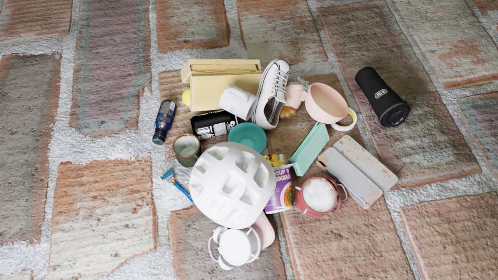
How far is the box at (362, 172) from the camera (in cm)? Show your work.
Edge pixels: (328, 147), (380, 196)
Physical size: about 22.2 cm
Size in the image = sqrt((380 - 328)^2 + (196 - 147)^2) = 71 px
Focal length: about 360 px
Distance = focal length * physical size / size in the image = 360 * 22.2 / 71 = 112.6 cm
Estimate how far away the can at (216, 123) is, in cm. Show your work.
Edge pixels: (192, 129), (236, 118)
Physical size: about 14.8 cm
Size in the image = sqrt((236 - 192)^2 + (129 - 118)^2) = 45 px
Distance = focal length * physical size / size in the image = 360 * 14.8 / 45 = 118.4 cm
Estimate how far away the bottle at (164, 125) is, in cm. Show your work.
Edge pixels: (171, 100), (156, 144)
Physical size: about 15.5 cm
Size in the image = sqrt((171 - 156)^2 + (144 - 100)^2) = 46 px
Distance = focal length * physical size / size in the image = 360 * 15.5 / 46 = 121.3 cm
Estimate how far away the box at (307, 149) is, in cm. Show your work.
Edge pixels: (326, 126), (294, 169)
Physical size: about 16.7 cm
Size in the image = sqrt((326 - 294)^2 + (169 - 126)^2) = 54 px
Distance = focal length * physical size / size in the image = 360 * 16.7 / 54 = 111.3 cm
